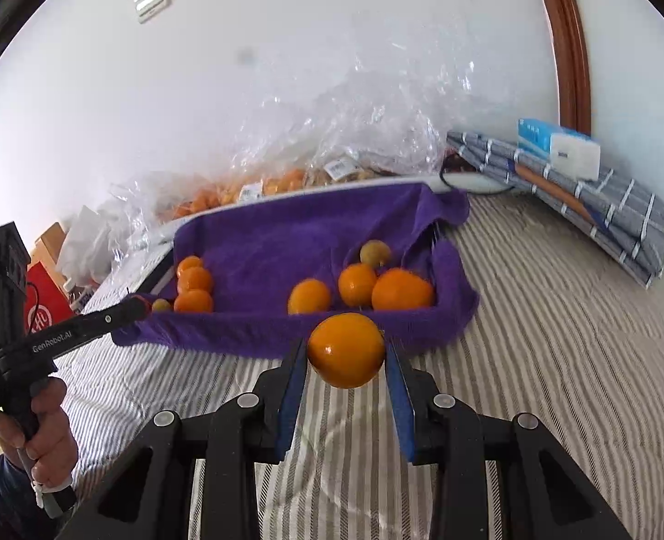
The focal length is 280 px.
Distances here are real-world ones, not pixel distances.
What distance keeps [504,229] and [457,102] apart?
0.23m

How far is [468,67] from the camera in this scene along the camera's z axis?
369 millimetres

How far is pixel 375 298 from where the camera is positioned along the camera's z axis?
0.19 metres

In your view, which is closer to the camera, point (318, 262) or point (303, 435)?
point (303, 435)

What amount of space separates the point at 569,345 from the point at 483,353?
0.230 ft

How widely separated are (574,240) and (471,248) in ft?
0.43

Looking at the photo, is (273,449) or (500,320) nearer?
(273,449)

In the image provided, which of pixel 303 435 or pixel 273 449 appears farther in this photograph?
pixel 303 435

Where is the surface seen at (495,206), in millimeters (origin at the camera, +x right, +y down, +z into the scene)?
(204, -81, 307)

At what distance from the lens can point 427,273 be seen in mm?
221

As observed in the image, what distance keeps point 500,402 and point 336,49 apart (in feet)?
1.74

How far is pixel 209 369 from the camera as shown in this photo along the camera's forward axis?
8.33 inches

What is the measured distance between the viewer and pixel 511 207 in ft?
0.98

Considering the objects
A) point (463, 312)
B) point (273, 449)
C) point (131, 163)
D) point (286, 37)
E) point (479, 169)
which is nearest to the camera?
point (273, 449)

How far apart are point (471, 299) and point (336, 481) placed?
15.7 cm

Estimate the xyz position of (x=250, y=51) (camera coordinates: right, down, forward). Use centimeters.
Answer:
(-15.4, -39.7, 38.7)

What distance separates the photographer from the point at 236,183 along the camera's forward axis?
0.48m

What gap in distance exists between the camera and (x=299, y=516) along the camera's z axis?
0.11m

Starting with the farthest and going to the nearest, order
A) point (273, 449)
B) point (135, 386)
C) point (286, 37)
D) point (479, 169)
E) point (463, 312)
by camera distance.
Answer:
point (286, 37) → point (479, 169) → point (135, 386) → point (463, 312) → point (273, 449)

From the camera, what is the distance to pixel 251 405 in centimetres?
7.3

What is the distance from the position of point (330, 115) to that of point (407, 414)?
0.46 meters

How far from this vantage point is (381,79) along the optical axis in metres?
0.38

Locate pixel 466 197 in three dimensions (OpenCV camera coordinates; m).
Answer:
(0.149, -0.082, 0.283)
